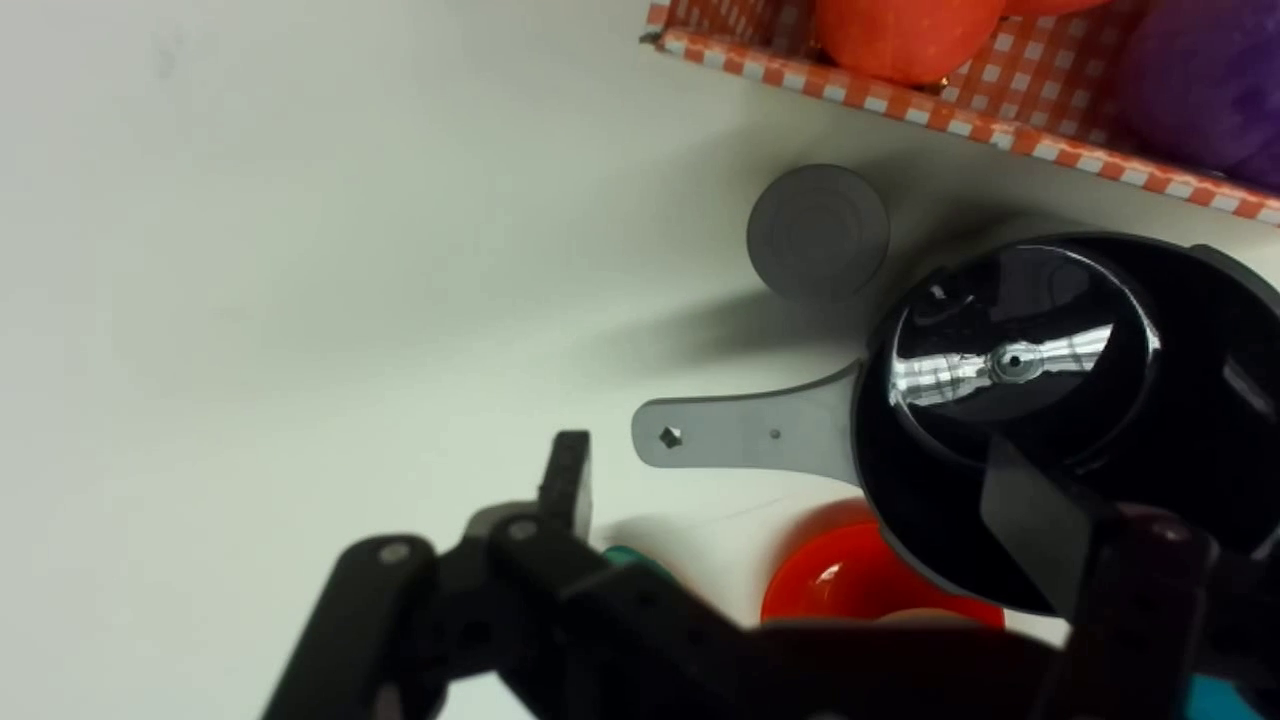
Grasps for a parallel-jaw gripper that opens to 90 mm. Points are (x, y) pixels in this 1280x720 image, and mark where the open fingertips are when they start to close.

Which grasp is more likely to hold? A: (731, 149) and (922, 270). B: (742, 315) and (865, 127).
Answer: B

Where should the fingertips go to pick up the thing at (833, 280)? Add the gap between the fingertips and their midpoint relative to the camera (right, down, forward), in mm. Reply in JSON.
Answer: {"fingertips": [[748, 302], [879, 155]], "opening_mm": 66, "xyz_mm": [58, -46, 256]}

